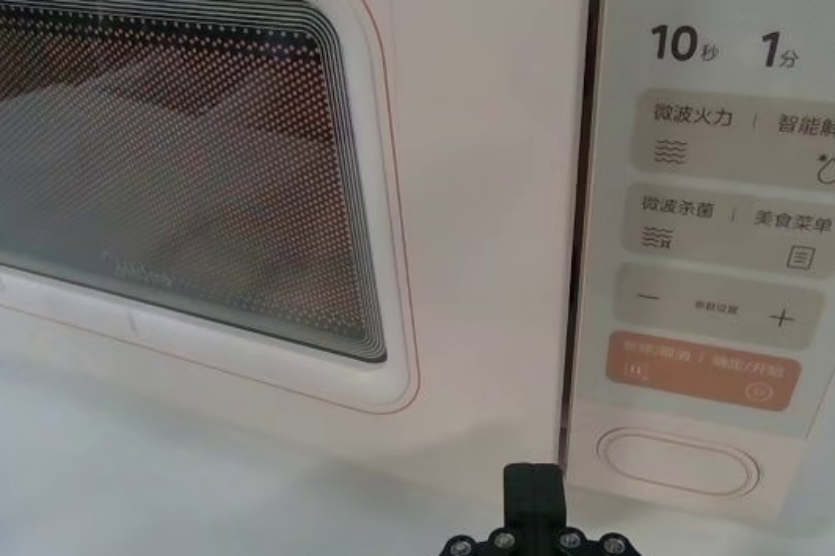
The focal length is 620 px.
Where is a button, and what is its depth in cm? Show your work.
Location: (678, 462)
Endpoints: (598, 444), (757, 481)
Size in the image = sqrt((757 - 598)^2 + (481 - 444)^2) = 163 px
Actual size ≈ 5.7 cm
Distance = focal length * actual size / size in the image = 620 * 5.7 / 163 = 21.7 cm
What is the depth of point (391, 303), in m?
0.188
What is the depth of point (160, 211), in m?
0.206
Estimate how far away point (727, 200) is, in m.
0.162
